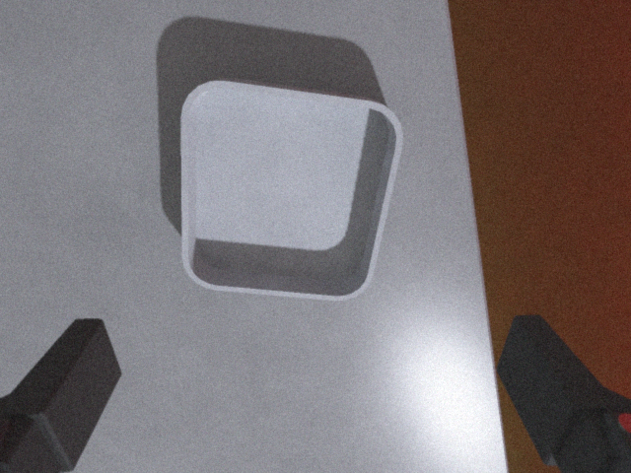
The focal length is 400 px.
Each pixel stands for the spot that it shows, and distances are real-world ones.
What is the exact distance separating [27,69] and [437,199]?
0.199m

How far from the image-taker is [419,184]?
0.662 feet

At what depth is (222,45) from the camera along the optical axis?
0.561 ft

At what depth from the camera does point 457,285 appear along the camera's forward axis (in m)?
0.229

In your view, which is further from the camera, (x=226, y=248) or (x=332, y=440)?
(x=332, y=440)

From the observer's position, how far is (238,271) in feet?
0.706

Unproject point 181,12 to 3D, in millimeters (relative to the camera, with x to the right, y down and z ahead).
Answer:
(-56, -93, 165)

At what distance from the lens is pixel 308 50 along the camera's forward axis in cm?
17.3

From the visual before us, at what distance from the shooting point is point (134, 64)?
0.566 feet

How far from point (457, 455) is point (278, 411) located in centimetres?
14.1

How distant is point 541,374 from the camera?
86 millimetres

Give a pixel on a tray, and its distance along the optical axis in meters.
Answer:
[285,188], 0.197 meters

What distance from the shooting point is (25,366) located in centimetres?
24.1

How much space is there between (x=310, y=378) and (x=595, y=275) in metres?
0.333

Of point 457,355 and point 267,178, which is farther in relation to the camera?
point 457,355

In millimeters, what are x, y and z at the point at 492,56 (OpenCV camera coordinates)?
(220, -224, 493)

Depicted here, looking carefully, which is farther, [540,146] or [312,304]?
[540,146]

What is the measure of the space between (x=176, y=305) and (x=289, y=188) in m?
0.097
